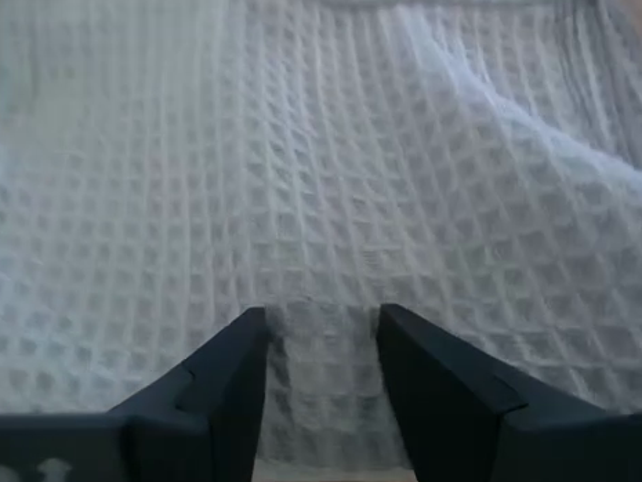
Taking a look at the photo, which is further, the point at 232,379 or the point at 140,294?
the point at 140,294

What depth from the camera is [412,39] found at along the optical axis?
0.151 meters

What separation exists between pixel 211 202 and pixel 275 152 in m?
0.025

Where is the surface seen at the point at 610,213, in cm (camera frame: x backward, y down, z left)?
(-10.9, -0.6, -6.6)

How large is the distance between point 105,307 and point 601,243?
0.407ft

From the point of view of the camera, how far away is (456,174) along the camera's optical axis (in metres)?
0.127

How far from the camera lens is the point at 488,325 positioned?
0.110 metres

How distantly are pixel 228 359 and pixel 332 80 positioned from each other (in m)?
0.112

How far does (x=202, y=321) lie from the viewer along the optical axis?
0.373ft

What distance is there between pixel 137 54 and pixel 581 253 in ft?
0.515

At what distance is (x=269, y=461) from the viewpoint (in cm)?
9.9

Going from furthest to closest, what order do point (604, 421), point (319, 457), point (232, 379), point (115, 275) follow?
point (115, 275)
point (319, 457)
point (232, 379)
point (604, 421)

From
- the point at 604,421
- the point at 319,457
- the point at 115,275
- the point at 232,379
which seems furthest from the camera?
the point at 115,275

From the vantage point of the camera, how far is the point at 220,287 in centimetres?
11.7

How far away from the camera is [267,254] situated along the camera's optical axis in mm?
118

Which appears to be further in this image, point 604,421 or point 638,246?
point 638,246

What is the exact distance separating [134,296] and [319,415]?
0.059 meters

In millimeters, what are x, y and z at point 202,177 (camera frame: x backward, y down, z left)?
(-136, -20, 37)

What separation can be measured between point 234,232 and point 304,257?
0.023m

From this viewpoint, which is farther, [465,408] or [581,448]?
[465,408]

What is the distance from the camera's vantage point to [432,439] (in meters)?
0.078

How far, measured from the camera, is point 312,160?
0.135 meters

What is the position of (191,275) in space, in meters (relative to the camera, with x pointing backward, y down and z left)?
(-0.120, 0.009, 0.036)
